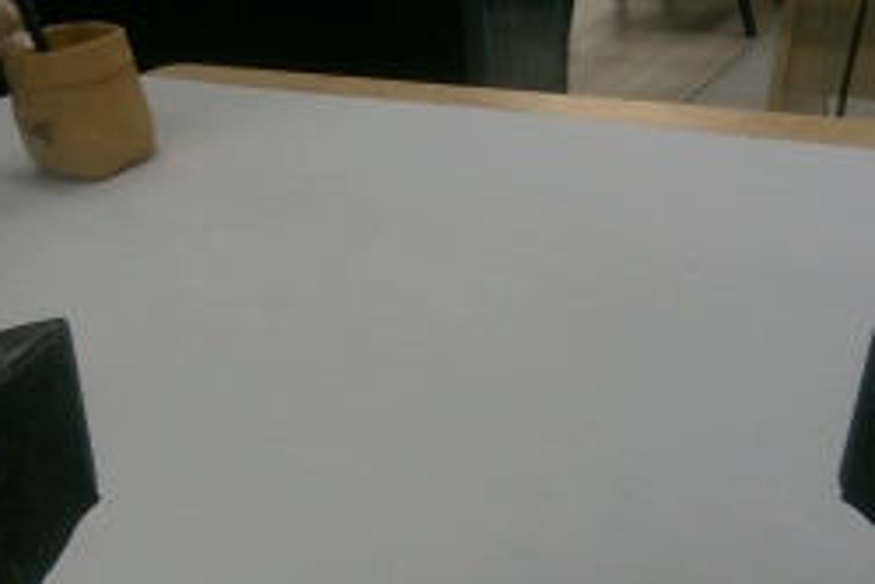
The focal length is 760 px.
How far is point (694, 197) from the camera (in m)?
0.356
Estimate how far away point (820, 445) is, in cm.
21.7
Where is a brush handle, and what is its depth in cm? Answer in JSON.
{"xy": [22, 8], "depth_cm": 43.8}
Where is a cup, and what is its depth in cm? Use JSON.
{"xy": [85, 99], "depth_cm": 44.0}
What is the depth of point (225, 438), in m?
0.253
